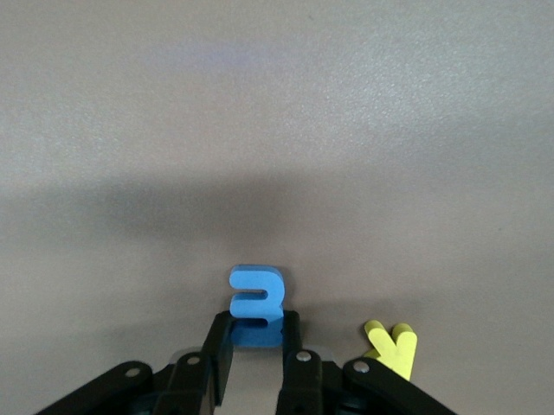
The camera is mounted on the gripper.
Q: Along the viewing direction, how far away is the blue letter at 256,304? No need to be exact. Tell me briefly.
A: Roughly 15 centimetres from the viewpoint.
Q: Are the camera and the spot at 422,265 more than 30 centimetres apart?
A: no
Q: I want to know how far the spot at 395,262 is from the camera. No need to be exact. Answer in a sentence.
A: The spot at 395,262 sits about 15 centimetres away.
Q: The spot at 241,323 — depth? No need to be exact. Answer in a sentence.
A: It's about 15 centimetres away.
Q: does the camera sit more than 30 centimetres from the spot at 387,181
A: no
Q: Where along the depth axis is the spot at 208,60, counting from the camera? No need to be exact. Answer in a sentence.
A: I'd say 14 centimetres.
